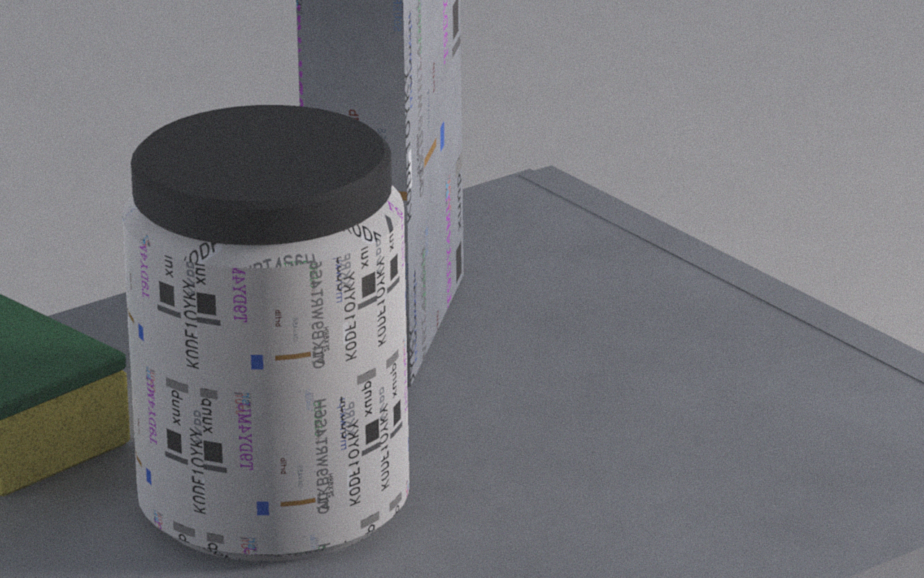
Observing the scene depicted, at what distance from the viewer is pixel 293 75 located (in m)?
2.364

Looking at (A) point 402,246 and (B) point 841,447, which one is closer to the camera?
(A) point 402,246

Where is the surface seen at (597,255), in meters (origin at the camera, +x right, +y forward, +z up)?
(0.051, 1.377, 0.013)

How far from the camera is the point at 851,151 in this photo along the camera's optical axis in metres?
2.239

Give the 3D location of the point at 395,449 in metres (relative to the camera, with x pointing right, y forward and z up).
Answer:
(-0.021, 1.173, -0.051)

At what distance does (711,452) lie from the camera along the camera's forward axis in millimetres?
1231

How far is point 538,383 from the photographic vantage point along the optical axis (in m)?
1.280

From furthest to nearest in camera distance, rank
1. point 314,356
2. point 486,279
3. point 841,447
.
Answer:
1. point 486,279
2. point 841,447
3. point 314,356

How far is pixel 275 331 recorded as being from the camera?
112.6 cm

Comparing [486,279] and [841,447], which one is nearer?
[841,447]

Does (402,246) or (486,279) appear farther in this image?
(486,279)

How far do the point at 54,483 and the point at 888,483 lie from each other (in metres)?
0.278

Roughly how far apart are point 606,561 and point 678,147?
43.38 inches

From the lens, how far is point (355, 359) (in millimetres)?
1142

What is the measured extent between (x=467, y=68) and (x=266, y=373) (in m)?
1.254

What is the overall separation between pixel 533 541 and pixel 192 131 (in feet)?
0.563

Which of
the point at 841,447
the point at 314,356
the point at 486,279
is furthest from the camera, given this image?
the point at 486,279

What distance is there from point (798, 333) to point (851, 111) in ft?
3.278

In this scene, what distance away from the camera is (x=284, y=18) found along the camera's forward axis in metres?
2.458

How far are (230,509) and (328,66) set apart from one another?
0.167 meters

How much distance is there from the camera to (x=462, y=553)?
3.837 ft

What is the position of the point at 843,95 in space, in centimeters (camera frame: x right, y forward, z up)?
(24.3, 232.2, 12.4)

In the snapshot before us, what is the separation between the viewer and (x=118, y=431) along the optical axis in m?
1.234
